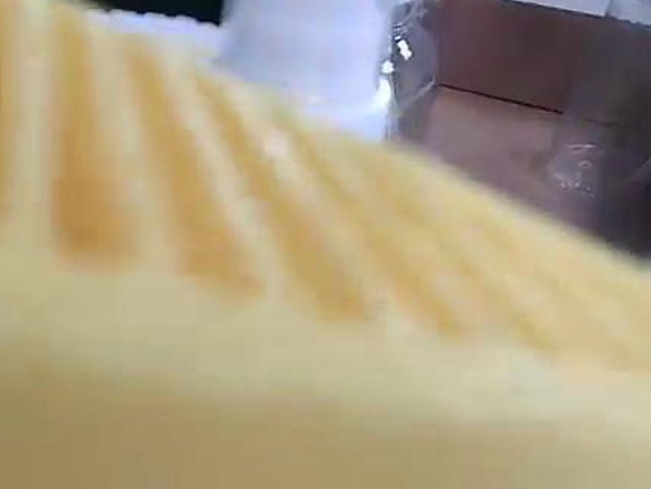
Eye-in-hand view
1. How far is the spot at pixel (x=535, y=151) from the spot at pixel (x=553, y=198)? In inches, please. Roughly is fine.
1
2. The spot at pixel (x=600, y=107) or the spot at pixel (x=499, y=104): which one is farther away from the camera?
spot at pixel (x=499, y=104)
3. What distance separates the spot at pixel (x=521, y=157) from the camera? In inches, please. Roughly is fine.
13
4. quick q: the spot at pixel (x=535, y=151) under 8 in from the cam?
No.
5. How far off is the spot at pixel (x=606, y=135) from whoever took this picture? In inches, please. Roughly is fine.
12
6. distance camera the spot at pixel (x=553, y=198)
In inches, please. Roughly is fine.
13
